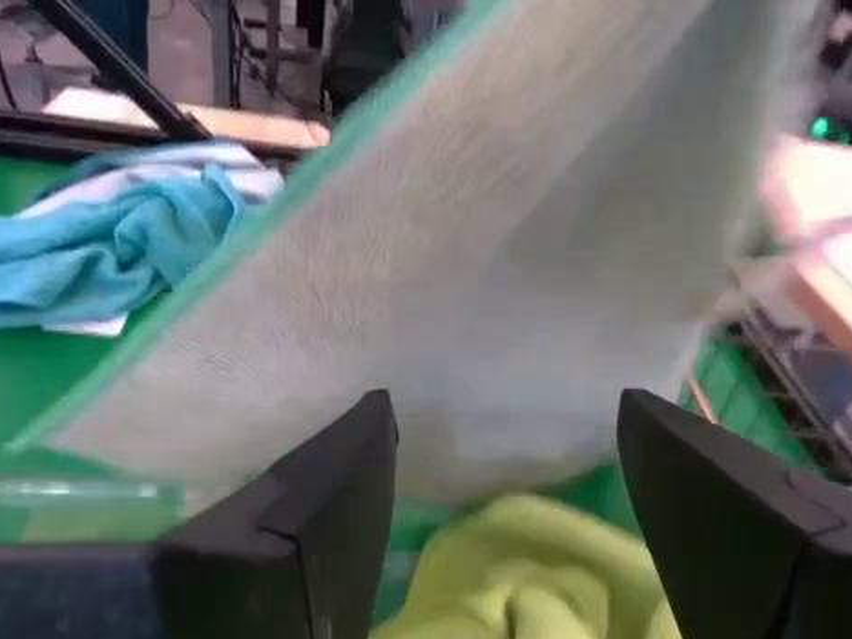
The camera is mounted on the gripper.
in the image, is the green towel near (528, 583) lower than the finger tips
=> yes
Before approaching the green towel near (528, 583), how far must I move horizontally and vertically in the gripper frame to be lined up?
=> right by 0.023 m; down by 0.127 m
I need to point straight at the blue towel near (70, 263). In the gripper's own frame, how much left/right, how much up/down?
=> left by 0.280 m; down by 0.048 m
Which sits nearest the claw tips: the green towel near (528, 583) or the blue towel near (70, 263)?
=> green towel
